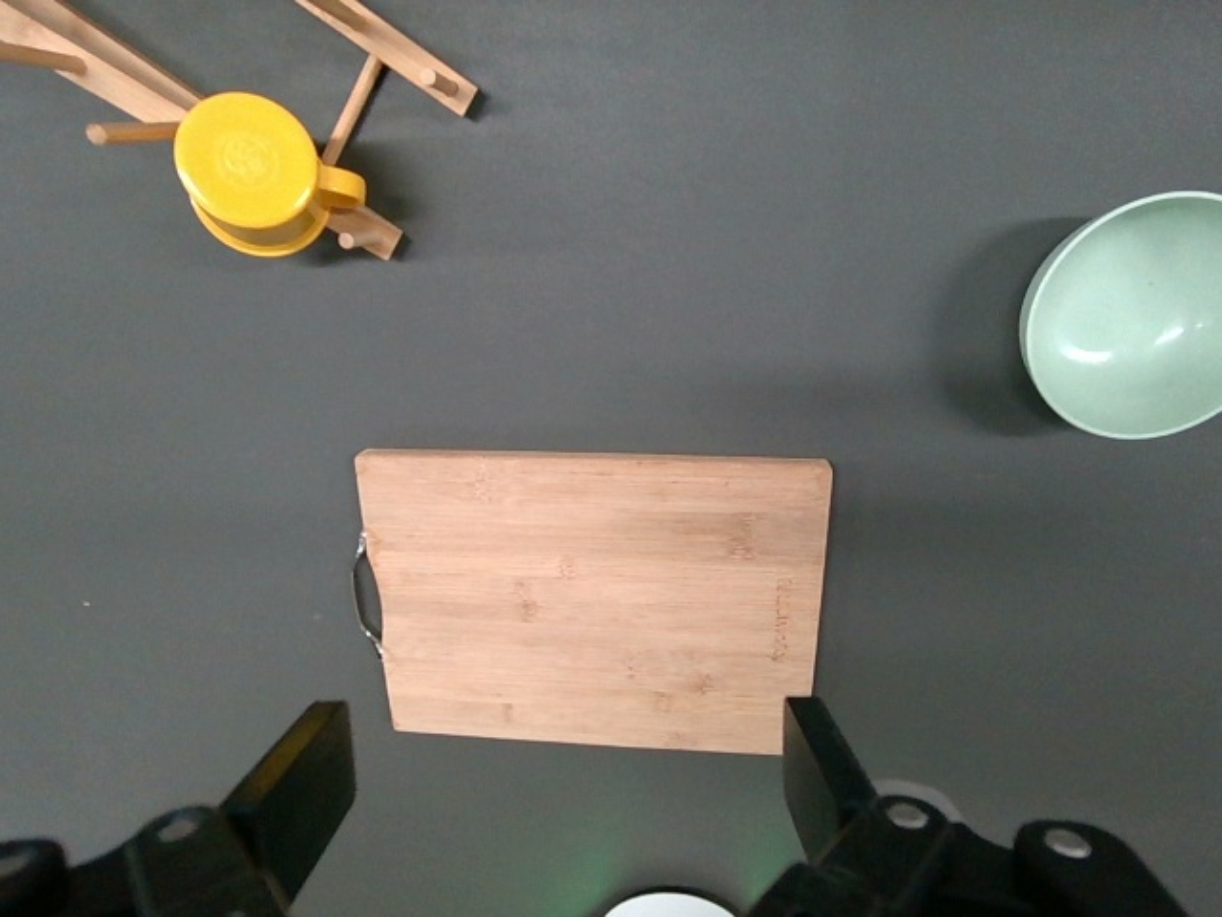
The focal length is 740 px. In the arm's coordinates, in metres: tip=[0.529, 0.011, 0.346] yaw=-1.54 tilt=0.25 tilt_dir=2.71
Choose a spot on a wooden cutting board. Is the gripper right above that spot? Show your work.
Wooden cutting board: at (596, 595)
Spot straight below the gripper: (660, 397)
Offset right in the picture: about -0.046 m
Offset up in the picture: about -0.146 m
Picture right, in the arm's axes = (cos(yaw), sin(yaw)) = (cos(-1.54), sin(-1.54)) = (0.031, -1.000)
Picture up, in the arm's axes = (-sin(yaw), cos(yaw)) = (1.000, 0.031)
Move = offset right * picture right + offset up * picture up = -0.046 * (0.031, -1.000) + (-0.146) * (1.000, 0.031) = (-0.147, 0.041) m
Goal = tip + move = (0.529, 0.011) + (-0.147, 0.041) = (0.382, 0.052) m
Distance to move = sqrt((-0.147)^2 + 0.041^2) = 0.153 m
Lined up (within 0.02 m)? 0.153 >= 0.02, so no
